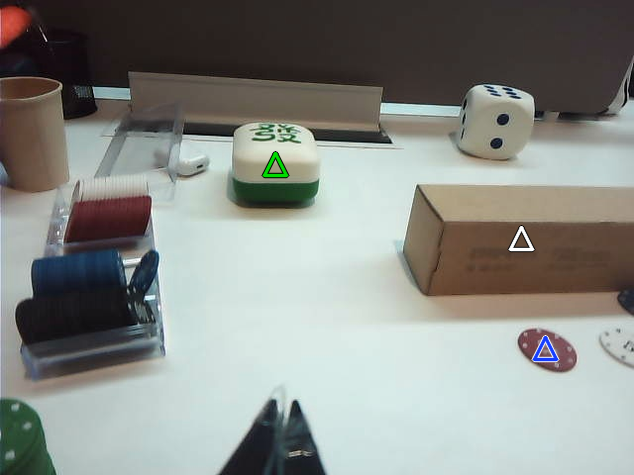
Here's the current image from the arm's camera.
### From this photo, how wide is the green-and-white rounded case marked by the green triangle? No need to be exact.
8 cm

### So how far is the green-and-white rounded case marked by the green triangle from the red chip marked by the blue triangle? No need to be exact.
27 cm

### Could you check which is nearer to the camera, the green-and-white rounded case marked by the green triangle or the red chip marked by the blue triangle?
the red chip

